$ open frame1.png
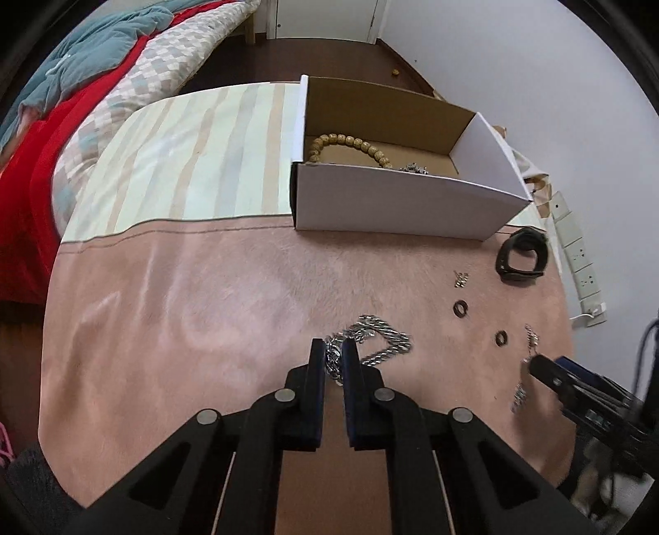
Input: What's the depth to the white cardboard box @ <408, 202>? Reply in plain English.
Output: About 153 mm from the camera.
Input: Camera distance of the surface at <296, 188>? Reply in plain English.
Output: About 138 mm.
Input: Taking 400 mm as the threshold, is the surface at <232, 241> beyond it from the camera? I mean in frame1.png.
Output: nope
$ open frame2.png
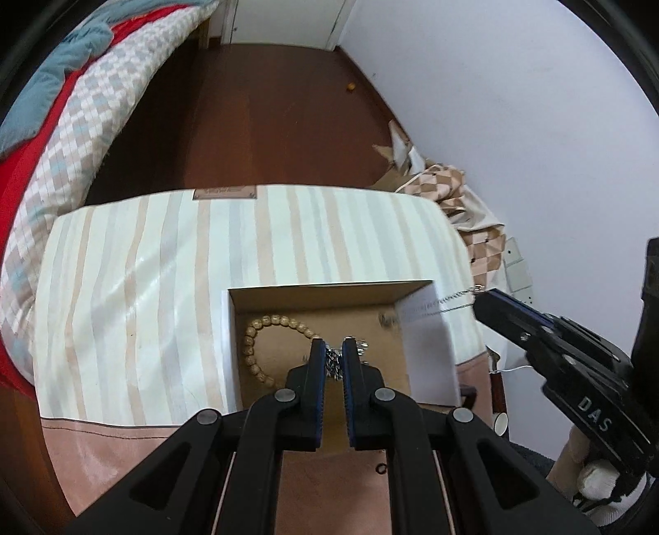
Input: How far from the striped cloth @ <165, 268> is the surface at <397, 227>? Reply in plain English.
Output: Roughly 271 mm.
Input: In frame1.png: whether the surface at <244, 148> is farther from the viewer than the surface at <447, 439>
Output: yep
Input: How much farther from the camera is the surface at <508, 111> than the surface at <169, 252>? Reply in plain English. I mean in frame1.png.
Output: Just about 469 mm.
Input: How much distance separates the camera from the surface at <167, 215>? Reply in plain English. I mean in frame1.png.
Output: It's 171 mm away.
